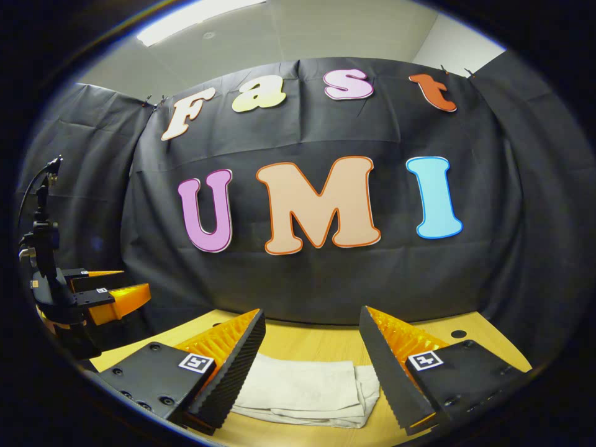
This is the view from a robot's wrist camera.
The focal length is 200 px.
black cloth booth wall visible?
yep
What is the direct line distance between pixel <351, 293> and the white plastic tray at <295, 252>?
I can't answer that: there isn't a white plastic tray in the photo.
